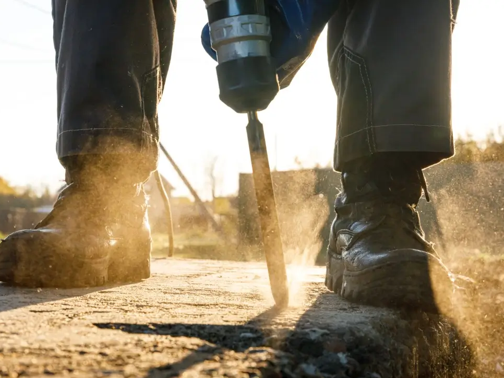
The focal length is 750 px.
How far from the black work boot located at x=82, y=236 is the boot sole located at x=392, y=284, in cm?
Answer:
roughly 49.7 cm
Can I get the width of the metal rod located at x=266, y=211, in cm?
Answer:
roughly 2.4 cm
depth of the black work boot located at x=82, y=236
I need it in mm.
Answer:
roughly 1211 mm
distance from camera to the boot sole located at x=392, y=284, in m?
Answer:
roughly 1.031 m
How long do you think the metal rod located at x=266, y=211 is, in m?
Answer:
roughly 0.263 m
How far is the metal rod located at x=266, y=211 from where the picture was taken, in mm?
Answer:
roughly 996 mm
